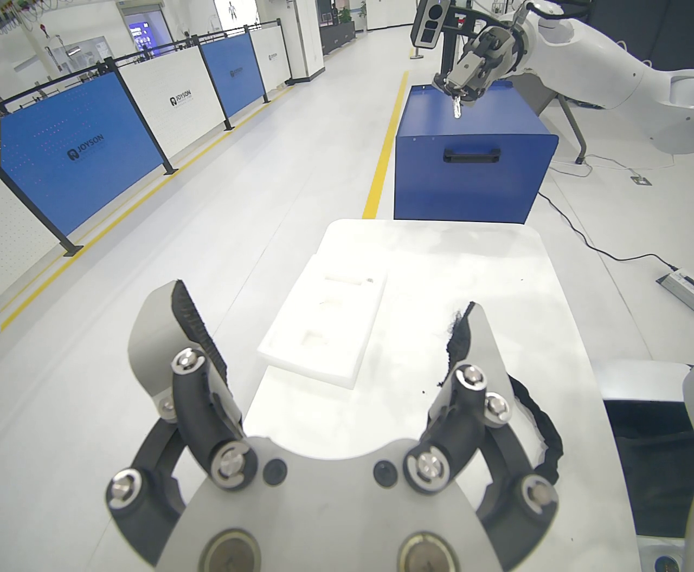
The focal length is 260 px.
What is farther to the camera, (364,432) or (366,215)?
(366,215)

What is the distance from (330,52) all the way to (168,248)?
7412 millimetres

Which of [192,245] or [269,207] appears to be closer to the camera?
[192,245]

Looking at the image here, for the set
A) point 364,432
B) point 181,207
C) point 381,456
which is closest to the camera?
point 381,456

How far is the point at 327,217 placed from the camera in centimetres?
194.3

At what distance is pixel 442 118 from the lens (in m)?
0.784

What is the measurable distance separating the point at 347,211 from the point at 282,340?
5.269 ft

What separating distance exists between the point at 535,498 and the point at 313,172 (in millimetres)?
2675

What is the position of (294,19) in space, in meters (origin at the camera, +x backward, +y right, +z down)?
(-4.623, -0.712, -5.195)

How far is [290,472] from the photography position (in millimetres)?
64

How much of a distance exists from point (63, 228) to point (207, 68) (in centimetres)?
283.9

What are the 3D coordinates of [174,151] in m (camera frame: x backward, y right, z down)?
(-3.091, -1.939, -1.719)

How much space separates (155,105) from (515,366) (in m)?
3.948

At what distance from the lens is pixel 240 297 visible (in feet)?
5.041

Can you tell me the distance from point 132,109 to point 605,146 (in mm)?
4579

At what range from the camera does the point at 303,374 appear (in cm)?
49.7

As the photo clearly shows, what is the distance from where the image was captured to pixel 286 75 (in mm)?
5220

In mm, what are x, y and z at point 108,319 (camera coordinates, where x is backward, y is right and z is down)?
(-1567, -1402, 178)

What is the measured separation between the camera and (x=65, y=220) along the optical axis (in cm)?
210.6

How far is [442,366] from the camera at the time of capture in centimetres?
48.1

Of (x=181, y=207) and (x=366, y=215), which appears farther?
(x=181, y=207)

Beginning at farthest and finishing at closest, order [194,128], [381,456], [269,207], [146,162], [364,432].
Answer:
[194,128]
[146,162]
[269,207]
[364,432]
[381,456]

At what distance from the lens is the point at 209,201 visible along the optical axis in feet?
7.806
